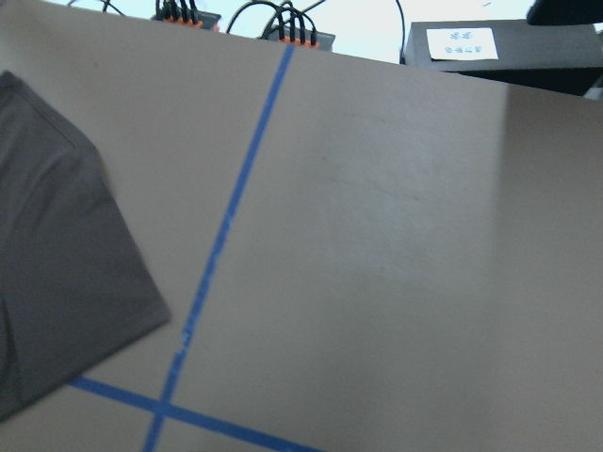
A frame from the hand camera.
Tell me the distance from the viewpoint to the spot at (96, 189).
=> I'd estimate 44.8 cm.
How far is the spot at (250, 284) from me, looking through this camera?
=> I'd say 40.4 cm.
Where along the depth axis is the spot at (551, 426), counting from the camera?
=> The camera is 34.8 cm from the spot at (551, 426).
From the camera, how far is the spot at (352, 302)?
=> Estimated at 39.3 cm.
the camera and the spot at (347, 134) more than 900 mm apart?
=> Nope.
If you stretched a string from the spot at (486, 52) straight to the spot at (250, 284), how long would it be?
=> Close to 40.3 cm.
